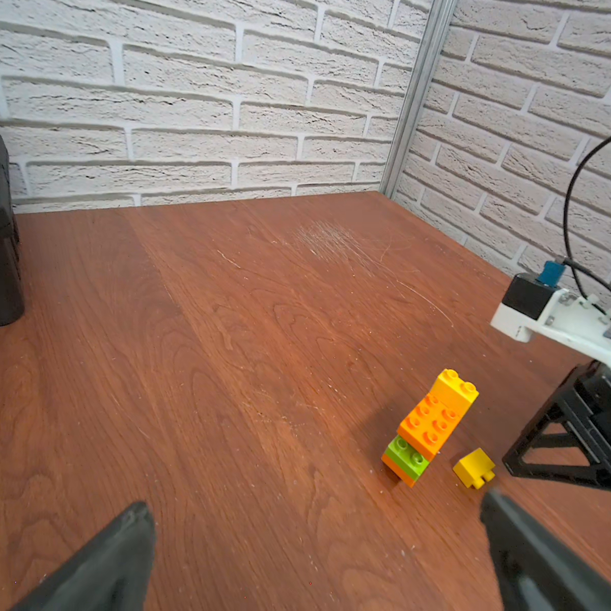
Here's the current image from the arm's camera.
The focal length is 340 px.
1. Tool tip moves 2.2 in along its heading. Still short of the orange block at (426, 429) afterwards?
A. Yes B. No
A
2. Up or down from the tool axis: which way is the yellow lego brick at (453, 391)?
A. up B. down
B
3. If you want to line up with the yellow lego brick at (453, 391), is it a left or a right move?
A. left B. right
B
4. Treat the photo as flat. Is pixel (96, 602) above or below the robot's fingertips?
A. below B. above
A
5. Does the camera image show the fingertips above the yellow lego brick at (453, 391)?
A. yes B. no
B
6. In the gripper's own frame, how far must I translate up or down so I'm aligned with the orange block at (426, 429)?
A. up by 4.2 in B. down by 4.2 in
B
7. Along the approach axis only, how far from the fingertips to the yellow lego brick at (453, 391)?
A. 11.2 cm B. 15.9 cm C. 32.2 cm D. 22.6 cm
B
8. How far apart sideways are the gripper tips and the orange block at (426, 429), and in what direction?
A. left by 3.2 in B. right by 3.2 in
B
